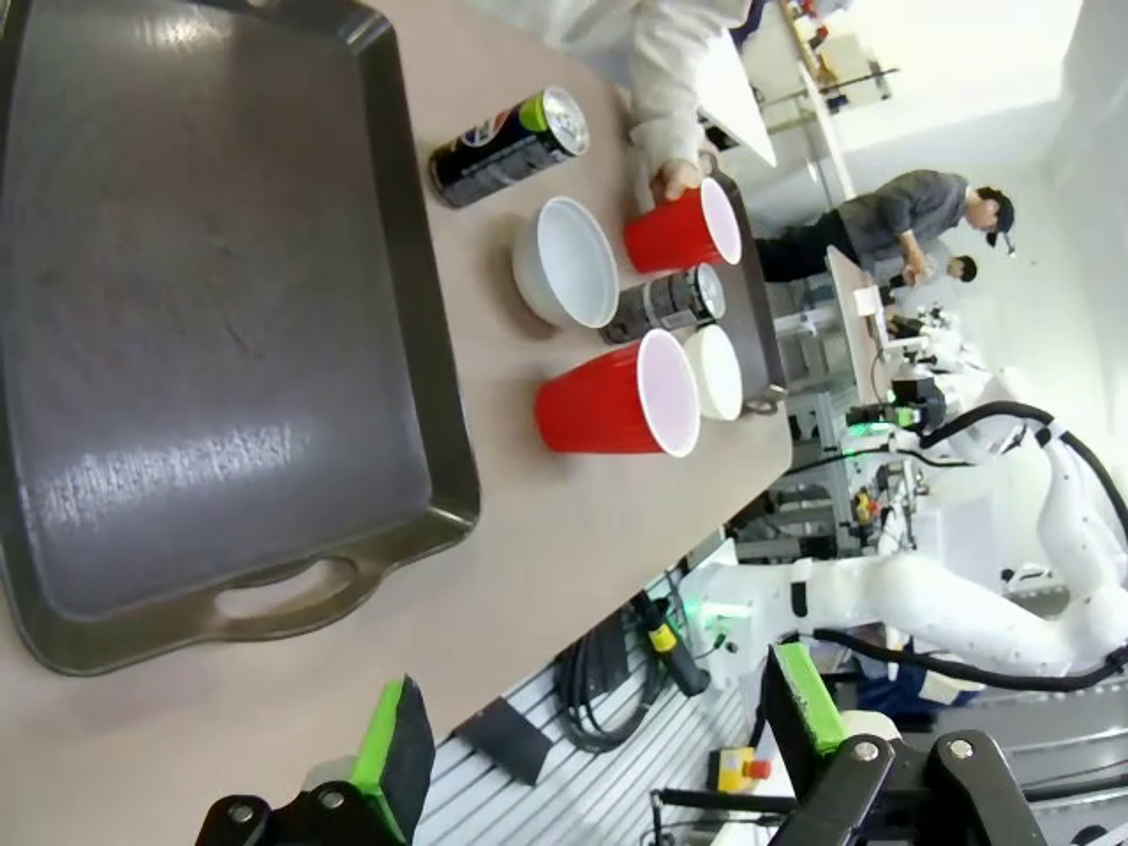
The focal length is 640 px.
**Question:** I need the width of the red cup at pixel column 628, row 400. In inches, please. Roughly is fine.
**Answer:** 3 inches

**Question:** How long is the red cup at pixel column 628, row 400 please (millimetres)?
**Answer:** 130 millimetres

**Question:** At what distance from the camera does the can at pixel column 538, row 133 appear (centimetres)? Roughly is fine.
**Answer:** 39 centimetres

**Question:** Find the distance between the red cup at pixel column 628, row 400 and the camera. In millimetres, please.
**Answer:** 453 millimetres

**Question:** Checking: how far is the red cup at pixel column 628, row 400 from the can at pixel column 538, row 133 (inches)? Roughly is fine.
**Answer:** 8 inches

